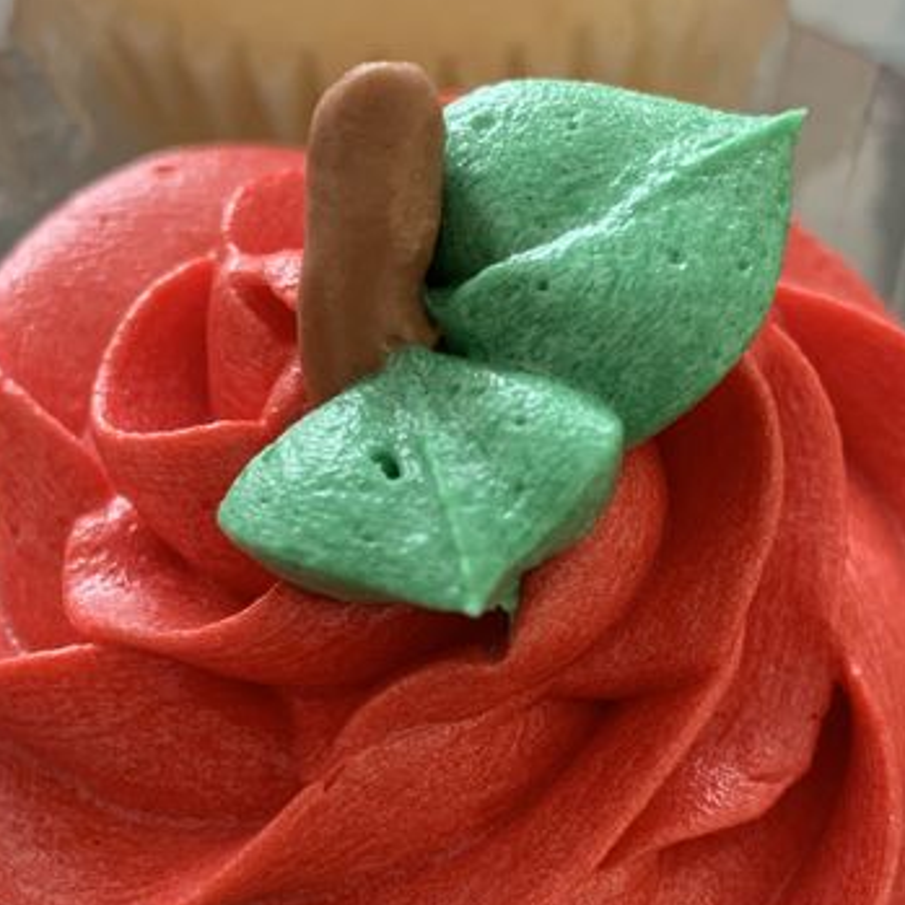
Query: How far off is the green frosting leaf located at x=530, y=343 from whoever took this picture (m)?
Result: 0.168 metres
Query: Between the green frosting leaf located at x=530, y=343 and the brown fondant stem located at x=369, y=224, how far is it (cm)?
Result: 1.0 centimetres
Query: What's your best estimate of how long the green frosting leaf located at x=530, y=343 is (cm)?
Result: 3.2 centimetres
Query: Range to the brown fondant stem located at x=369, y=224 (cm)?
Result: 16.4 centimetres
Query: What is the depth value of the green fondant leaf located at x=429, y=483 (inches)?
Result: 6.4 inches
